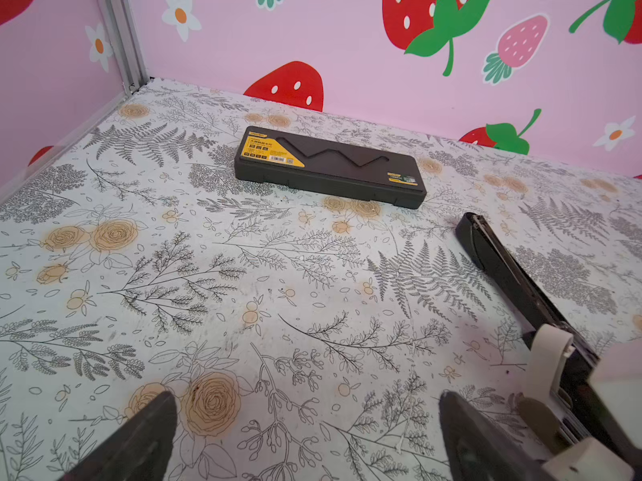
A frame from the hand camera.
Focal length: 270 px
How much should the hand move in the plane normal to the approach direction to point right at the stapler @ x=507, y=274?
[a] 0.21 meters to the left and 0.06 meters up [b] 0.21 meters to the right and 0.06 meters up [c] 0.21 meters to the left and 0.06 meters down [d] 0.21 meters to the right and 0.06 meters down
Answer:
d
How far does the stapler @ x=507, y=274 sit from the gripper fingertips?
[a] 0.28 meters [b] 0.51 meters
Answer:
a
